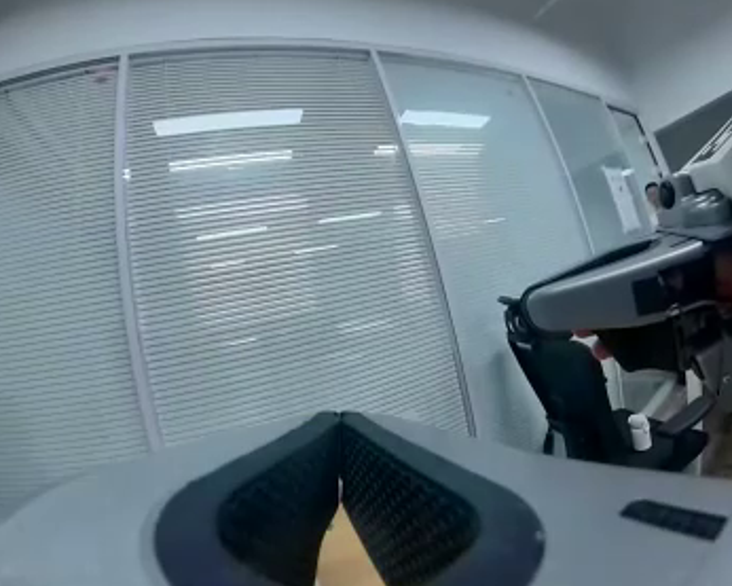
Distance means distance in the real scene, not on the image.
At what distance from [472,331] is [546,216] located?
77.4 cm

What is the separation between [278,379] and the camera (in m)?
0.969

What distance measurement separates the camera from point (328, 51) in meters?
1.157

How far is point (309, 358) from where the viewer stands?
1.011 metres

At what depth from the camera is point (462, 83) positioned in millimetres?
1428

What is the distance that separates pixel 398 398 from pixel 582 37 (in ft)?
11.439

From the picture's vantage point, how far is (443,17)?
146.4 cm

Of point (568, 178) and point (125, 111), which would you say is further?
point (568, 178)

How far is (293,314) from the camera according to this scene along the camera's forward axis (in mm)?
1007

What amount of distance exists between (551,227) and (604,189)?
74.1cm

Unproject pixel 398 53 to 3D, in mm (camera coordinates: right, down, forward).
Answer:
(179, -1136, 1283)

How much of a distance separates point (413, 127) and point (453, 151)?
21.3 cm

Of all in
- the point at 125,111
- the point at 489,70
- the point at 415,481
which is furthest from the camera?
the point at 489,70

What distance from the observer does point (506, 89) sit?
5.113 feet

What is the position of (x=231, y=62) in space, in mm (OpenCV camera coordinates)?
(-522, -912, 1003)

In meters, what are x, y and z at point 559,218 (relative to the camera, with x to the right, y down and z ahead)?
(1.032, -0.371, 1.545)

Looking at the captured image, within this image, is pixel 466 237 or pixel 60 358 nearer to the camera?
pixel 60 358

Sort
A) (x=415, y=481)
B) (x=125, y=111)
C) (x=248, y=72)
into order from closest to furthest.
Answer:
1. (x=415, y=481)
2. (x=125, y=111)
3. (x=248, y=72)

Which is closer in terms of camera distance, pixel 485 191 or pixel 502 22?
pixel 485 191

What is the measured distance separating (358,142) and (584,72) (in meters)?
2.393

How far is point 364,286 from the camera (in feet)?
3.625

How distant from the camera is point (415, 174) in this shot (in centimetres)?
123.6

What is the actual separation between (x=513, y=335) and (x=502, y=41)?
1886mm
